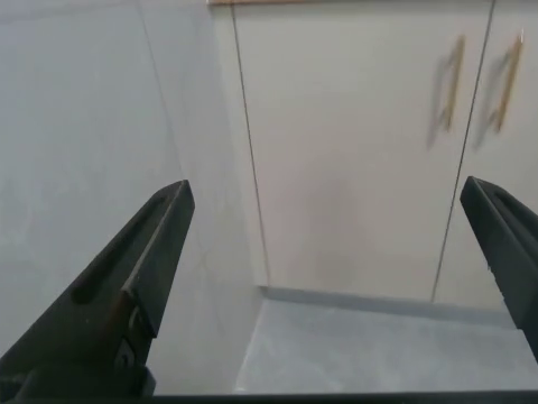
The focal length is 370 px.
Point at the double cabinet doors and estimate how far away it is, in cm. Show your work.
Location: (360, 168)
Edge pixels: (255, 154), (461, 150)
Apparent size = √((461 − 255)² + (154 − 150)²) = 206 px
True size ≈ 39.4 cm
Distance from the camera = focal length × true size ÷ apparent size = 370 × 39.4 ÷ 206 = 70.8 cm
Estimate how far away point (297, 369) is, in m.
0.88
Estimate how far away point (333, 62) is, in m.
0.62
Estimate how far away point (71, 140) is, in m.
0.37
